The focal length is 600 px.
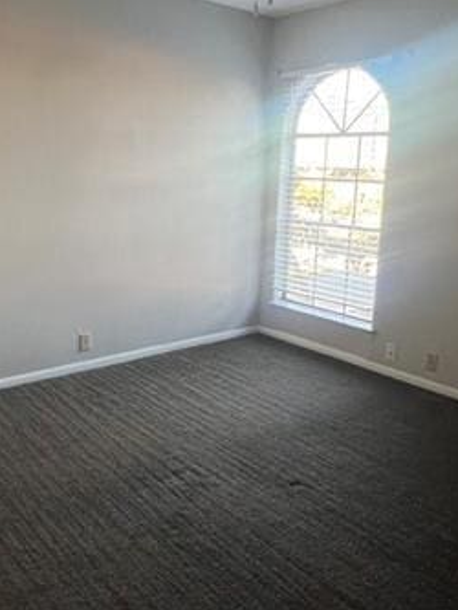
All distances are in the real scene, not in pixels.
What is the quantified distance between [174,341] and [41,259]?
1290 mm

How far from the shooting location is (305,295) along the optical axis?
15.6 ft

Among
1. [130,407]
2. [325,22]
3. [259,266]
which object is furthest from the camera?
[259,266]

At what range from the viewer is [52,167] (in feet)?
11.7

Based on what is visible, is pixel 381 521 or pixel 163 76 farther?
pixel 163 76

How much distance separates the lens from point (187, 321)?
460 centimetres

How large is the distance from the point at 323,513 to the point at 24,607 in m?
1.21

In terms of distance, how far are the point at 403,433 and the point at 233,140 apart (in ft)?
8.11

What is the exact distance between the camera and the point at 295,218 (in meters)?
4.72

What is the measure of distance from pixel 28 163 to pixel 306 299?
7.72 feet

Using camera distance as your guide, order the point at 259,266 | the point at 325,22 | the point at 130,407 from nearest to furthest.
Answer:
1. the point at 130,407
2. the point at 325,22
3. the point at 259,266

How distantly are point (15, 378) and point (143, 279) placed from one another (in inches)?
43.9

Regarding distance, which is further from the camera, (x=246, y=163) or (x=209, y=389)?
(x=246, y=163)

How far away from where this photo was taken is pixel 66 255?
3772 millimetres

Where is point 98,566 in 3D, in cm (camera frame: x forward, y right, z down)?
(216, -48, 92)

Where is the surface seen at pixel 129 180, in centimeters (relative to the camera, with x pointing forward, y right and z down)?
(398, -70, -87)

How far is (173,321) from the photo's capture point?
177 inches

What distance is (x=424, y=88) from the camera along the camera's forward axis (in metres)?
3.70

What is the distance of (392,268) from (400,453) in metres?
1.39

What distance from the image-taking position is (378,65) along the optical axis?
3.90m

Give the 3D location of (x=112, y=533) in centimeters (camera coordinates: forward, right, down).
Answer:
(235, -46, 87)

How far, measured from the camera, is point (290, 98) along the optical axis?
4.56 m

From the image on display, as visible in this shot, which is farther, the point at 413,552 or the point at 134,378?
the point at 134,378
